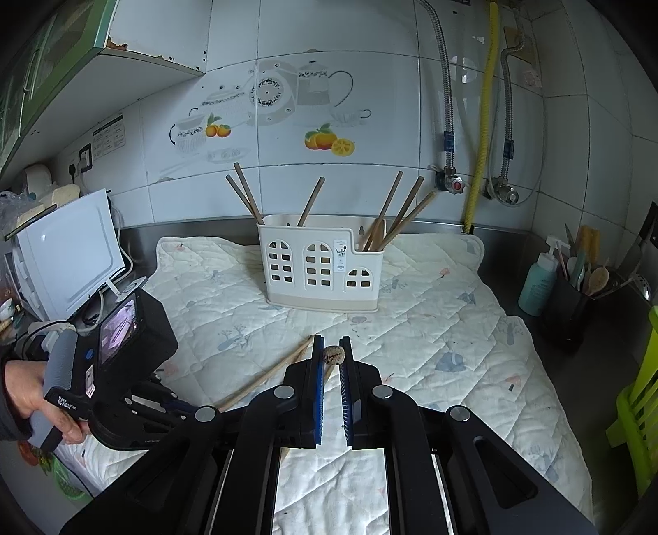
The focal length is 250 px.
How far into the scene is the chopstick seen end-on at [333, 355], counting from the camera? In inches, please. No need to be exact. 4 inches
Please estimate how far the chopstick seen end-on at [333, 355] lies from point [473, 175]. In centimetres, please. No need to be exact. 51 centimetres
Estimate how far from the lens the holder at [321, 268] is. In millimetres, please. 382 millimetres
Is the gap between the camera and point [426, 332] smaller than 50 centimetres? yes
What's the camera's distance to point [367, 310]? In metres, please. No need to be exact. 0.41 metres
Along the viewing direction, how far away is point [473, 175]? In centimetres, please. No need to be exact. 44 centimetres
